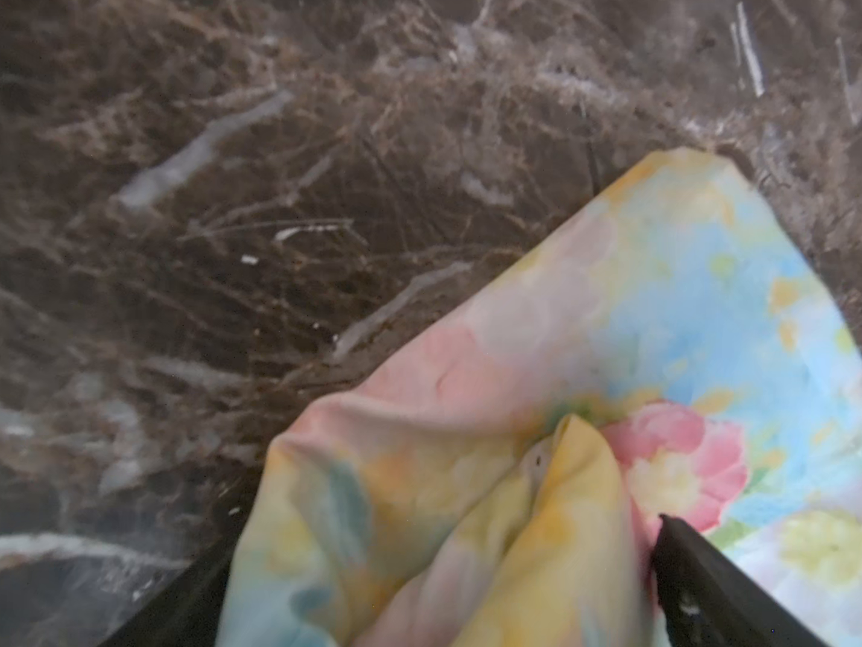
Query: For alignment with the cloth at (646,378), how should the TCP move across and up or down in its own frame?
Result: Right 51 mm and up 24 mm
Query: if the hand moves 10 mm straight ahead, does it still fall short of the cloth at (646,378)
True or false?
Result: True
